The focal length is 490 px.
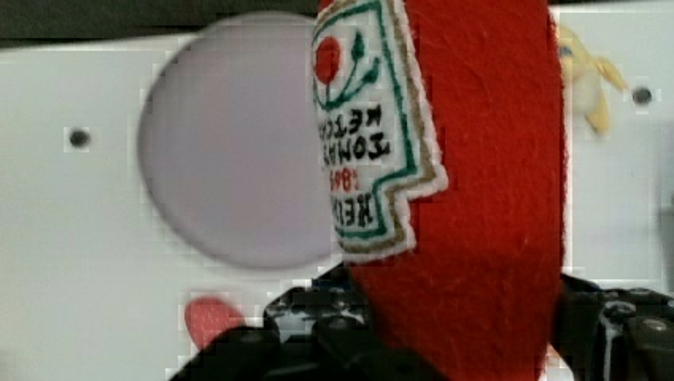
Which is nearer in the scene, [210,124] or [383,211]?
[383,211]

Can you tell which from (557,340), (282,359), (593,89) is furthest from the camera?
(593,89)

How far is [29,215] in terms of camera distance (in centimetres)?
48.2

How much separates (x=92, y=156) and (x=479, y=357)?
1.460 ft

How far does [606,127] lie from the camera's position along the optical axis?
1.450ft

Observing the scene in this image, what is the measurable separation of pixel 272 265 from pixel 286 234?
0.115 ft

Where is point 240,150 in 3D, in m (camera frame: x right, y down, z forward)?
(-0.098, -0.034, 0.466)

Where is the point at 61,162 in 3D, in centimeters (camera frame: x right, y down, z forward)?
(-27.2, -2.2, 47.4)

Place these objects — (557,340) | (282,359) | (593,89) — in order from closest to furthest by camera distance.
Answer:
(282,359)
(557,340)
(593,89)

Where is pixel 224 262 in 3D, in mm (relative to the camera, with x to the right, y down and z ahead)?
(-117, 76, 483)

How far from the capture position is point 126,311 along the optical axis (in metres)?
0.492

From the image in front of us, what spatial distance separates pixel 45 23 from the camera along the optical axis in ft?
1.555

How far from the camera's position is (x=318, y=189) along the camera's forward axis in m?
0.474

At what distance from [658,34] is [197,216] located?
44.8 centimetres

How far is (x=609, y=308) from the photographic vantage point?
122mm

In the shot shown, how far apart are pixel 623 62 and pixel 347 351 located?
0.438 meters

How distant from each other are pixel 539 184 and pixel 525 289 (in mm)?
28

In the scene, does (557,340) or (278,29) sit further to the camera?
(278,29)

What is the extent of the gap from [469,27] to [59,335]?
0.530 metres

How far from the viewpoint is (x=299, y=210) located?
0.475 m

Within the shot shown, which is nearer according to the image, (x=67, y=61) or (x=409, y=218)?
(x=409, y=218)

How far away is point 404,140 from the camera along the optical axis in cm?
12.4

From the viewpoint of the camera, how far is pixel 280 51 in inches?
17.63
